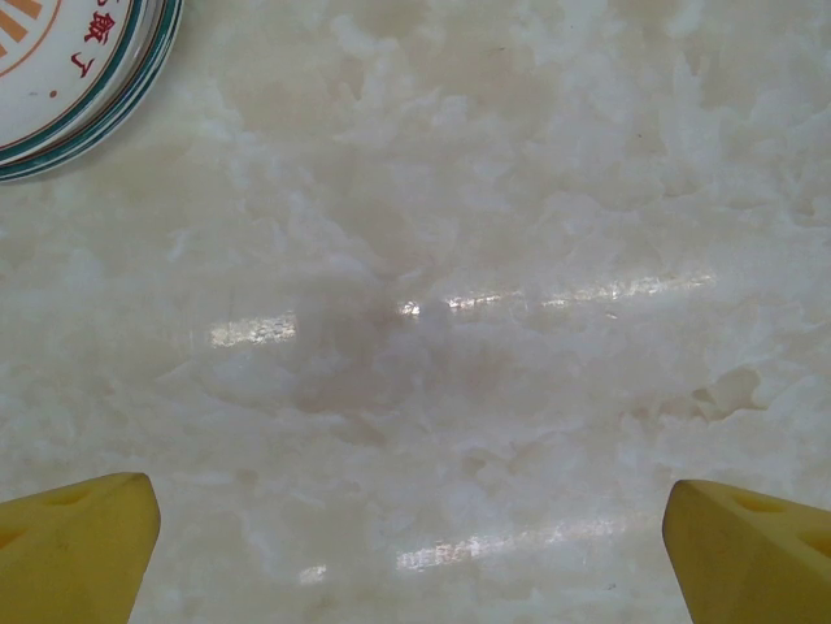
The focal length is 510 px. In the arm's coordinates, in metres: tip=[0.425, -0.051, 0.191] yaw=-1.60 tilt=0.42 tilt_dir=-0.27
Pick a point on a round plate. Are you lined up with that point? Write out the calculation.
Round plate: at (65, 52)
Going straight down, the gripper lands at: (376, 364)
Error right in the picture ≈ -0.134 m
Error up in the picture ≈ 0.139 m
Picture right, in the arm's axes = (cos(yaw), sin(yaw)) = (cos(-1.60), sin(-1.60)) = (-0.029, -1.000)
Picture up, in the arm's axes = (-sin(yaw), cos(yaw)) = (1.000, -0.029)
Move = error right × picture right + error up × picture up = -0.134 × (-0.029, -1.000) + 0.139 × (1.000, -0.029) = (0.143, 0.130) m
Goal = tip + move = (0.425, -0.051) + (0.143, 0.130) = (0.568, 0.079) m
Distance to move = √(0.143² + 0.130²) = 0.193 m
Lined up (within 0.02 m)? 0.193 ≥ 0.02, so no
